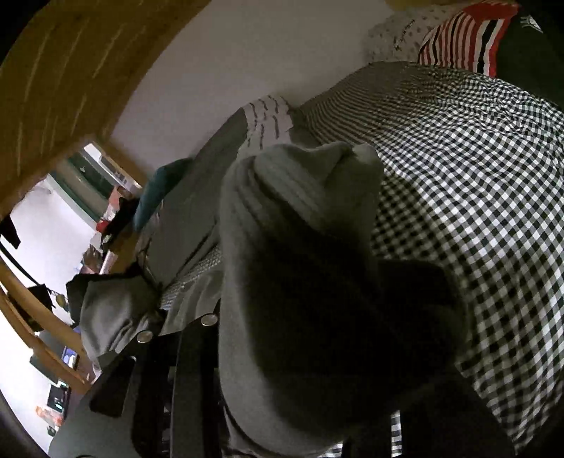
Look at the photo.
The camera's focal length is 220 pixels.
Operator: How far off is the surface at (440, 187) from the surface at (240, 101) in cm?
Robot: Close to 110.6 cm.
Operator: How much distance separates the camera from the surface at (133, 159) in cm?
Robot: Estimated at 122.8 cm.
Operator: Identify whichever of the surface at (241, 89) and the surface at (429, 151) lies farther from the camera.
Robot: The surface at (241, 89) is farther.
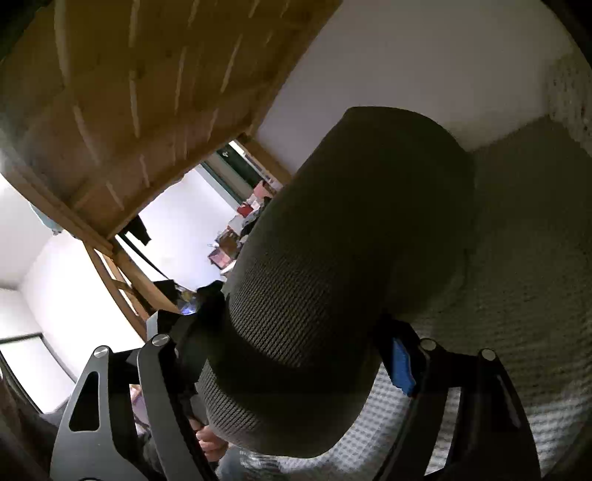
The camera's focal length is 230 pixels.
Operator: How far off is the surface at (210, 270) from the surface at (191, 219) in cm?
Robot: Close to 61.7 cm.
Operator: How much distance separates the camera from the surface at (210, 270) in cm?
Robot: Estimated at 234.8 cm.
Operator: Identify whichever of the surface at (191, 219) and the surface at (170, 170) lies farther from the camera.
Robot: The surface at (191, 219) is farther.
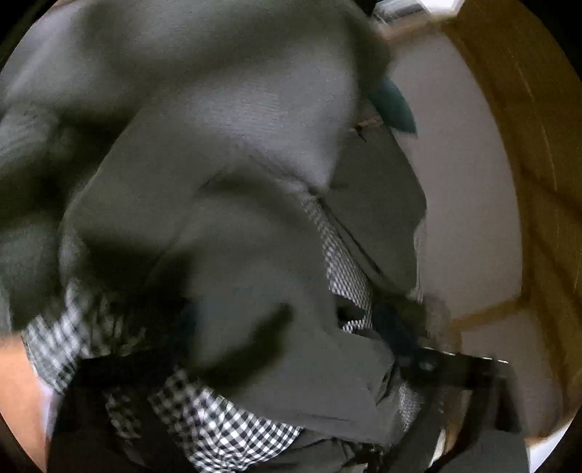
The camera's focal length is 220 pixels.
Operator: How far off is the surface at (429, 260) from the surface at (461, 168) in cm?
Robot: Close to 60.9 cm.
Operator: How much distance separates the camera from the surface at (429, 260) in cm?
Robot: Estimated at 121.5 cm.
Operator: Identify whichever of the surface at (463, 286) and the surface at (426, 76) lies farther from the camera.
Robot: The surface at (463, 286) is farther.
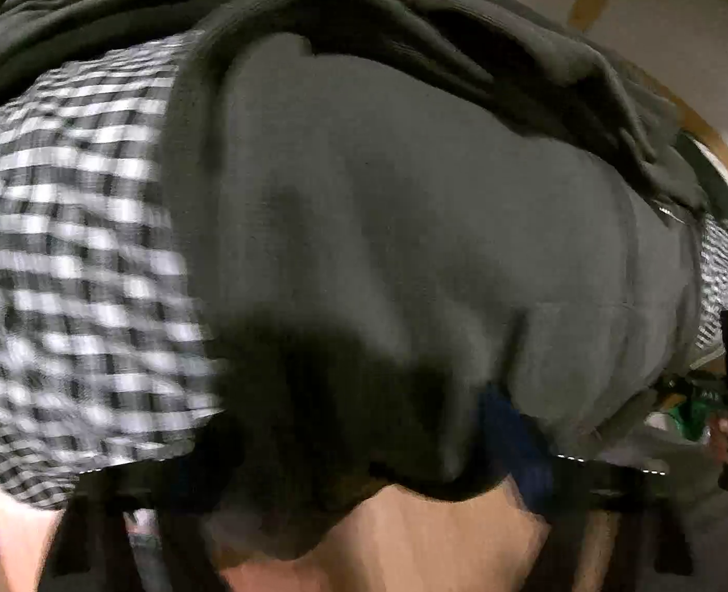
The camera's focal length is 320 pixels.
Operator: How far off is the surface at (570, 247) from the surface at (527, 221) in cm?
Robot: Close to 2.7 cm.
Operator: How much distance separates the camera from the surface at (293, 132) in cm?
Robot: Estimated at 9.9 cm.
